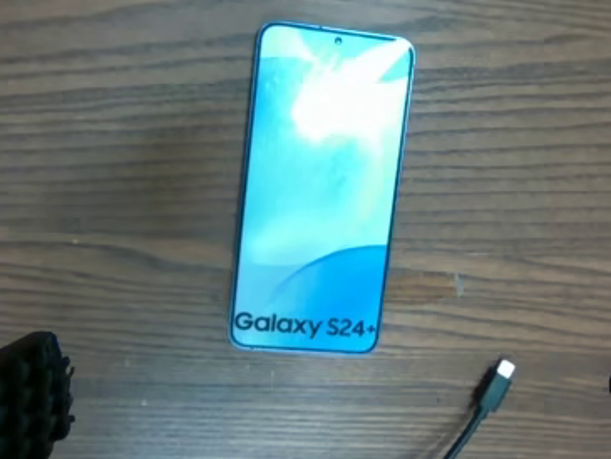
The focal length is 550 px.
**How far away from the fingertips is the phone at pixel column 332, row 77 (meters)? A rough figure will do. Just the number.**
0.18

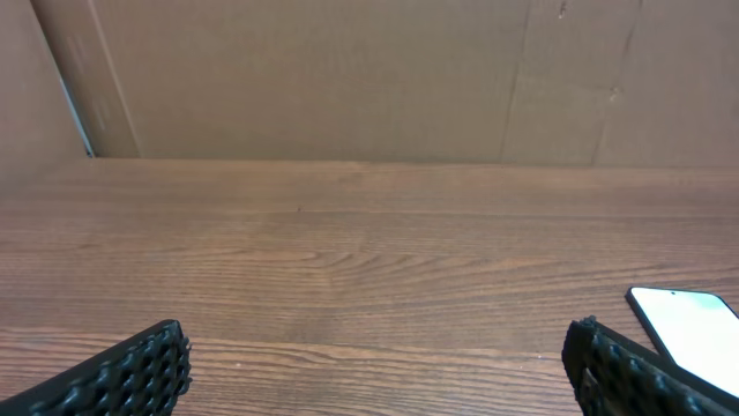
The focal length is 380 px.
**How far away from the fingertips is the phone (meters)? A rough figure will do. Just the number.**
0.34

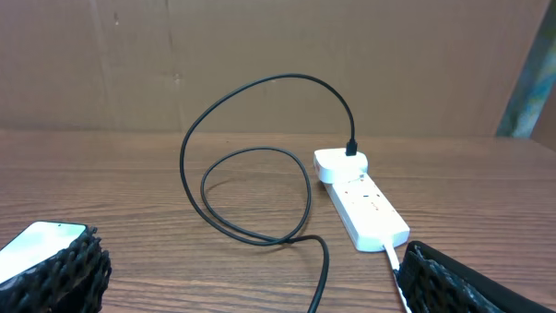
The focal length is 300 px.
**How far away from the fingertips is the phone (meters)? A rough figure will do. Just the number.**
0.36

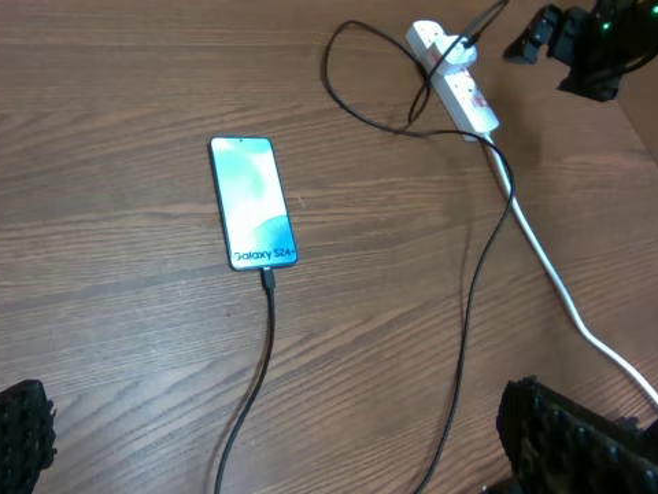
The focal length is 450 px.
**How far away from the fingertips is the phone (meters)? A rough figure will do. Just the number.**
0.38

